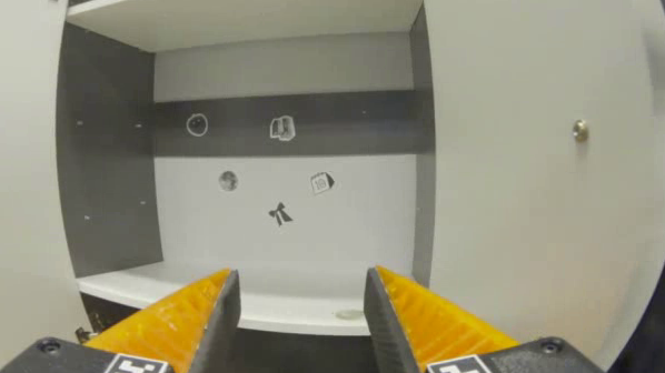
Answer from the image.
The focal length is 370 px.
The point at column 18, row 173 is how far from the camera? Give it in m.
0.329 meters.
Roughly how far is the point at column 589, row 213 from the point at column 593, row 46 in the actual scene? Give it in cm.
6.0 centimeters.
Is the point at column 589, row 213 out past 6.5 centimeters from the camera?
Yes.
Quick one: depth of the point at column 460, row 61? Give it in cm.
22.4 centimeters.
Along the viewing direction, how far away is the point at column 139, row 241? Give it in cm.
61.0 centimeters.
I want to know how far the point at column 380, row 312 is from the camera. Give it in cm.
12.4 centimeters.
